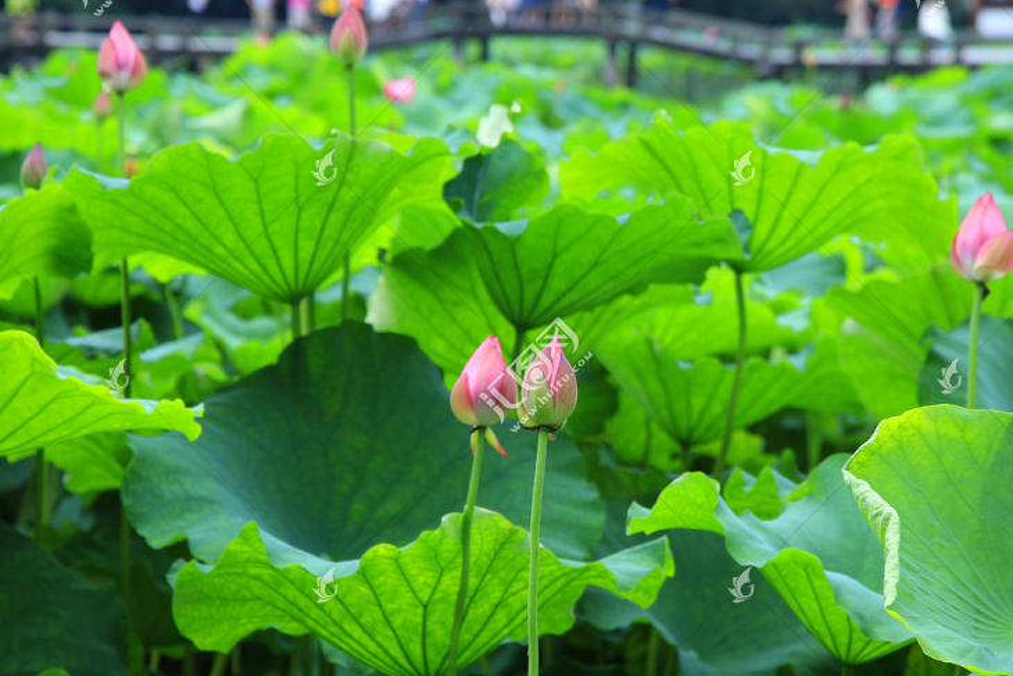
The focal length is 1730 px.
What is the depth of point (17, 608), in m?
2.076
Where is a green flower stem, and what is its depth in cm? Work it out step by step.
Position in the image: (128, 387)
Endpoints: (120, 92), (136, 666)
Apparent size = sqrt((136 - 120)^2 + (666 - 92)^2) = 574 px
Physical size: about 73.2 cm
Depth = focal length * physical size / apparent size = 1730 * 73.2 / 574 = 220.6 cm
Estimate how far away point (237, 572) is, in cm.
174.6
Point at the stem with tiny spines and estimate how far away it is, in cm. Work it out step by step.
Position in the image: (346, 257)
Endpoints: (343, 321), (351, 65)
Apparent size = sqrt((351 - 343)^2 + (321 - 65)^2) = 256 px
Physical size: about 34.2 cm
Depth = focal length * physical size / apparent size = 1730 * 34.2 / 256 = 231.1 cm
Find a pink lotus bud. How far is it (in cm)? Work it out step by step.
Position in the image: (548, 389)
Endpoints: (541, 426), (557, 332)
Apparent size = sqrt((557 - 541)^2 + (426 - 332)^2) = 95 px
Physical size: about 8.5 cm
Depth = focal length * physical size / apparent size = 1730 * 8.5 / 95 = 154.8 cm
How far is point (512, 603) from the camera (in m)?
1.792
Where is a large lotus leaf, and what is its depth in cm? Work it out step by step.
Position in the image: (404, 597)
Endpoints: (175, 610), (670, 572)
Apparent size = sqrt((670 - 175)^2 + (610 - 572)^2) = 496 px
Physical size: about 51.0 cm
Depth = focal length * physical size / apparent size = 1730 * 51.0 / 496 = 177.9 cm
